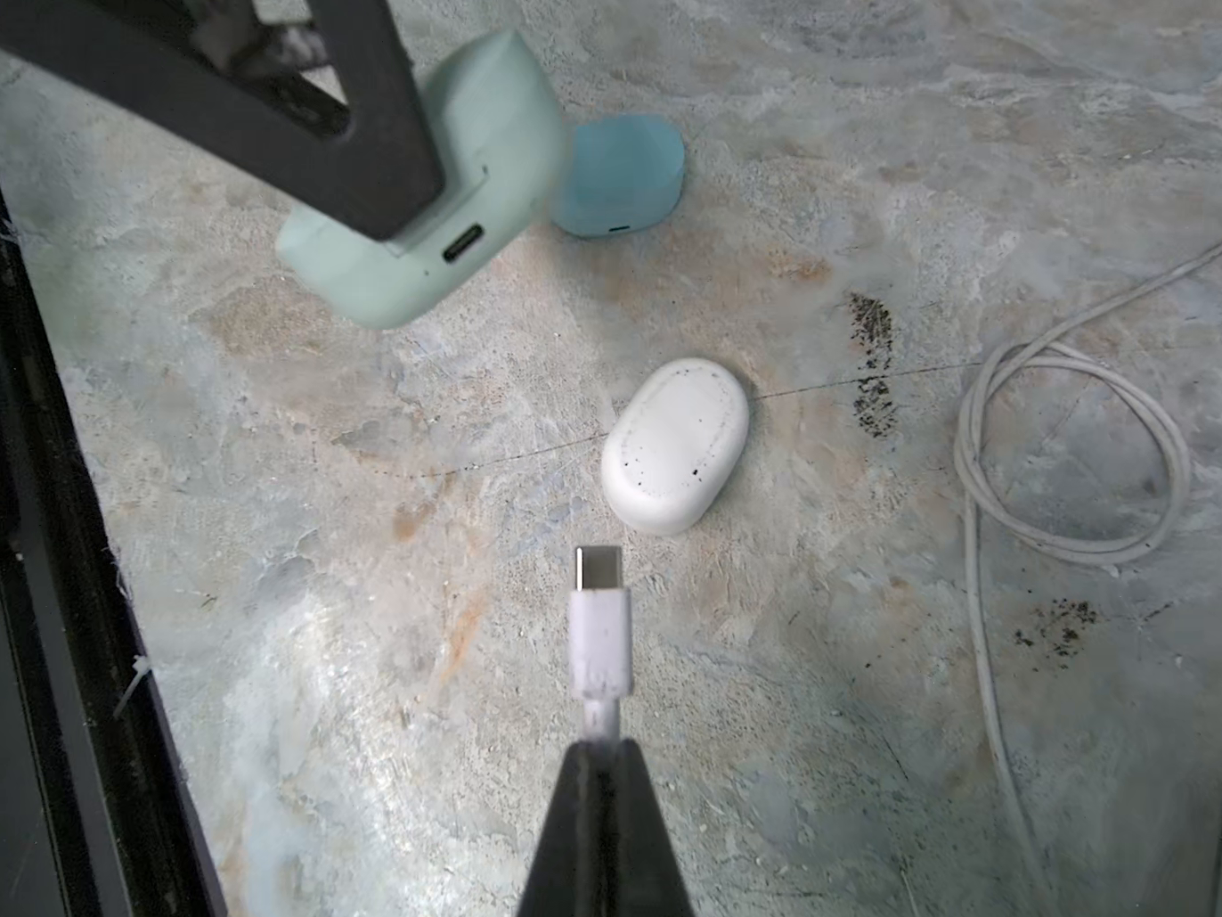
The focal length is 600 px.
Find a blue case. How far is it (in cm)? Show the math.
Pixel: (618, 176)
Opposite edges: (618, 115), (618, 233)
Size in the image = 233 - 115 = 118 px
Real size ≈ 4.6 cm
Distance = focal length * real size / size in the image = 600 * 4.6 / 118 = 23.4 cm
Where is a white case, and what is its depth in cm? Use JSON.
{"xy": [676, 443], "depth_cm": 19.3}
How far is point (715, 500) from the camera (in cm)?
21.5
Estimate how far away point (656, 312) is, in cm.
24.3
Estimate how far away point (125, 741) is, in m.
0.203
